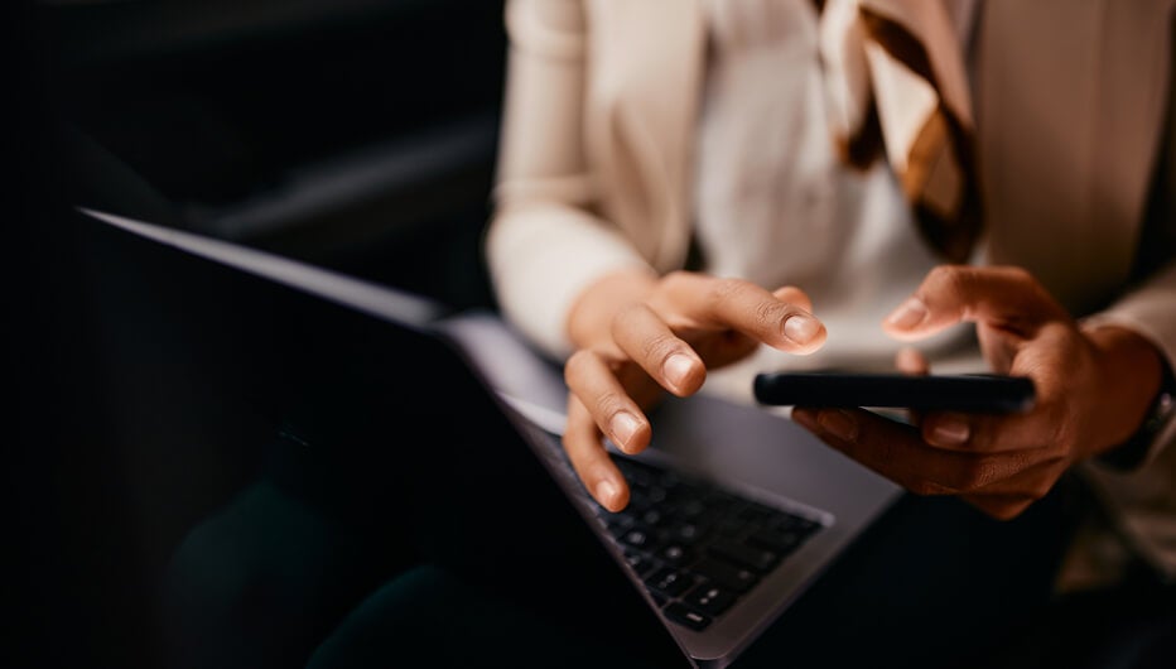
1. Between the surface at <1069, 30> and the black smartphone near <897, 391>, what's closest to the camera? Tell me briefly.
It's the black smartphone near <897, 391>.
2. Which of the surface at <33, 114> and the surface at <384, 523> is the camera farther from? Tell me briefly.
I'd go with the surface at <384, 523>.
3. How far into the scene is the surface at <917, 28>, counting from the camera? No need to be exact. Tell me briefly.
Close to 77 centimeters.
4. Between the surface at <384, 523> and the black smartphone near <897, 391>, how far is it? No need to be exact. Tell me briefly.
Best guess: 30 centimeters.
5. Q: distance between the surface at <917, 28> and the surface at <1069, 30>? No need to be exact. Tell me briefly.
About 18 centimeters, straight-line.
